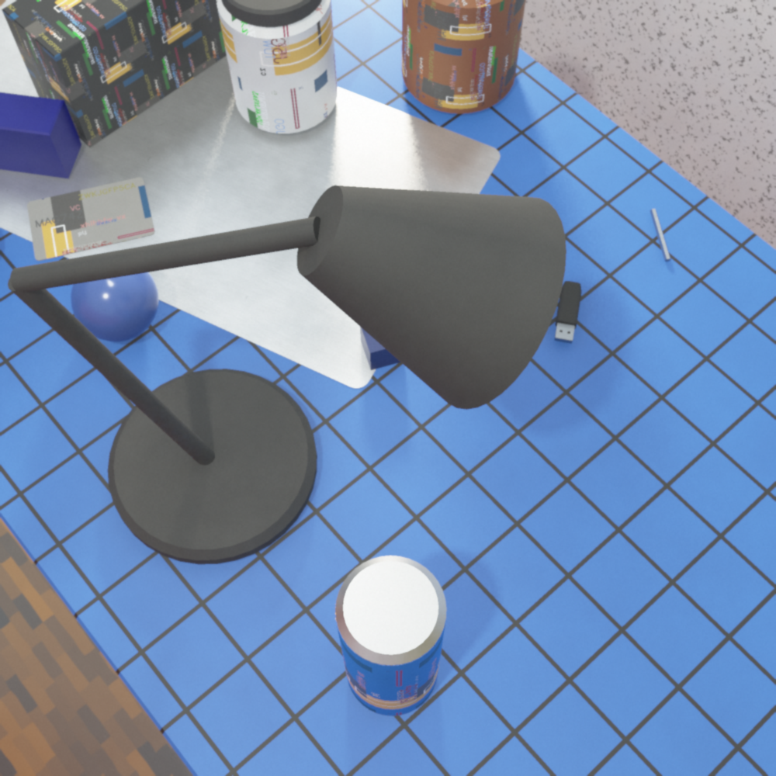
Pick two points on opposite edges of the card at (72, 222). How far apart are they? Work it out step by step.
Real size ~ 8.6 cm
Edges: (31, 232), (148, 205)
Size in pixels = sqrt((148 - 31)**2 + (232 - 205)**2) = 120 px
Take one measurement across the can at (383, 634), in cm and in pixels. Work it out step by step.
Real size ~ 4.9 cm
Edges: (337, 628), (441, 642)
Size in pixels = sqrt((441 - 337)**2 + (642 - 628)**2) = 105 px
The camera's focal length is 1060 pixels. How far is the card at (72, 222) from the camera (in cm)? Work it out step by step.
Distance = focal length * real size / size in pixels = 1060 * 8.6 / 120 = 76.0 cm
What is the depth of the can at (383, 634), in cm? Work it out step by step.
Distance = focal length * real size / size in pixels = 1060 * 4.9 / 105 = 49.5 cm
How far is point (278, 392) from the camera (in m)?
0.687
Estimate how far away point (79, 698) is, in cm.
142.6
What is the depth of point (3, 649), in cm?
145.7
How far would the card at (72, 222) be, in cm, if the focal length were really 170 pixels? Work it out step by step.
Distance = focal length * real size / size in pixels = 170 * 8.6 / 120 = 12.2 cm
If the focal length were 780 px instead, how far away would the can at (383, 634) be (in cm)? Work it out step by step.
Distance = focal length * real size / size in pixels = 780 * 4.9 / 105 = 36.4 cm
